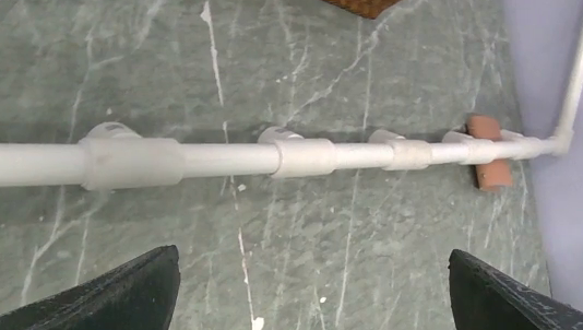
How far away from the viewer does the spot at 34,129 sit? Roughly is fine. 35 centimeters
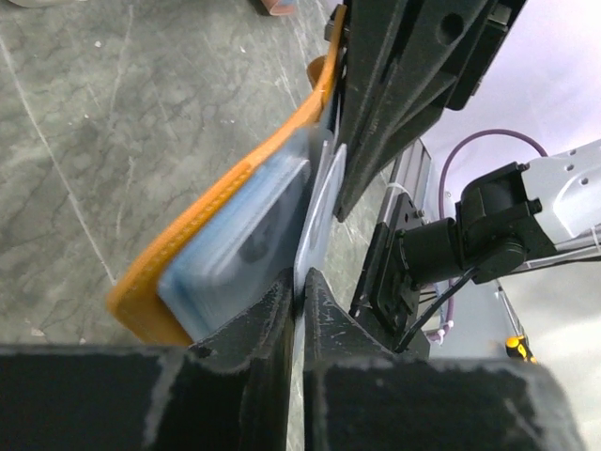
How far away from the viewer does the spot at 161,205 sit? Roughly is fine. 22 centimeters
